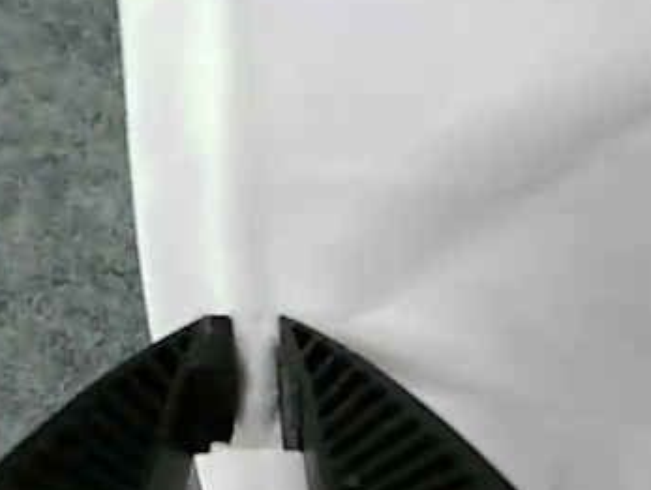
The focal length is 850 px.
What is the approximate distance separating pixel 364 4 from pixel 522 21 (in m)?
0.02

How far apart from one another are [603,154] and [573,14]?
0.02m

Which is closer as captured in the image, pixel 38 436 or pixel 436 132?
pixel 38 436

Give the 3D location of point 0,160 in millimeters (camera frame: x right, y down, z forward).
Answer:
(-56, -14, 144)

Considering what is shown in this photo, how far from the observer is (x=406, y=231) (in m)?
0.14

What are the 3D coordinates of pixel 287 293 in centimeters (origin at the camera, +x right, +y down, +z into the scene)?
(-0.6, 0.8, 14.3)

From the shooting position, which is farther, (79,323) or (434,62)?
(79,323)

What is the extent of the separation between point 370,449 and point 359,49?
6.2 cm

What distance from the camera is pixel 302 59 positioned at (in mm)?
132

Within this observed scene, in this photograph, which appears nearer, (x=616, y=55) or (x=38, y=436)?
(x=38, y=436)

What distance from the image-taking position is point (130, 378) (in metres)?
0.11

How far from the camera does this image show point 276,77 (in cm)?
13.3

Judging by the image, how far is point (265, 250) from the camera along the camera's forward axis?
5.55 inches

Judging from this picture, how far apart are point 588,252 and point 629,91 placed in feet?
0.09

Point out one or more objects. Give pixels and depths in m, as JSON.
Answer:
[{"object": "white shirt", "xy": [492, 139], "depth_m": 0.133}]

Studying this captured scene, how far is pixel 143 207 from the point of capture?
144mm

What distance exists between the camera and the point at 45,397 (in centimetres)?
16.2

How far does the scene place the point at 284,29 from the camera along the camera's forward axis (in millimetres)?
130
